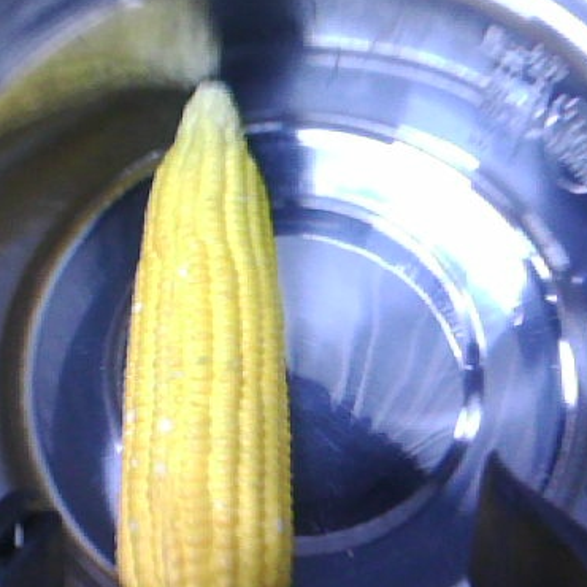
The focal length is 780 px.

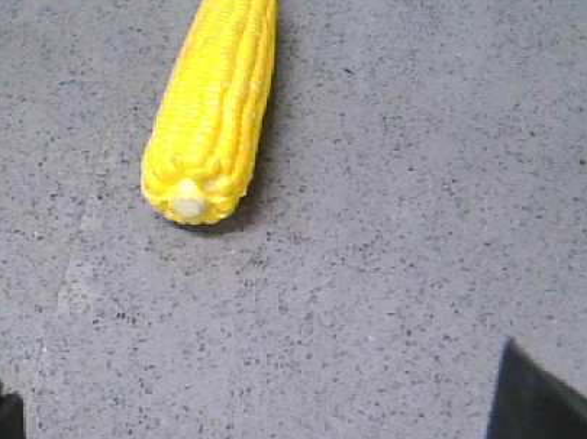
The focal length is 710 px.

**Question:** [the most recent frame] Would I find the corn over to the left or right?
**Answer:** left

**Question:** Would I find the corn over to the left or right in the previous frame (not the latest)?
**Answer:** left

